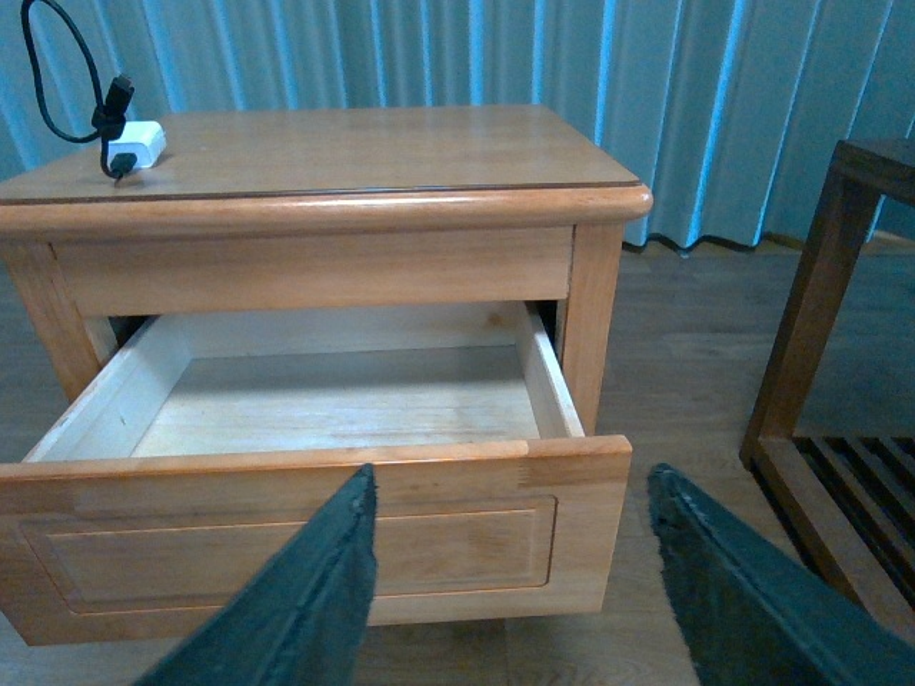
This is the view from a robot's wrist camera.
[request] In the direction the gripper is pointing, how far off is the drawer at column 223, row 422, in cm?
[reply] Approximately 31.6 centimetres
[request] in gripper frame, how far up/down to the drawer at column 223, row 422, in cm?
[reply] Down: 23.0 centimetres
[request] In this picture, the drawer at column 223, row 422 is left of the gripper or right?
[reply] Left
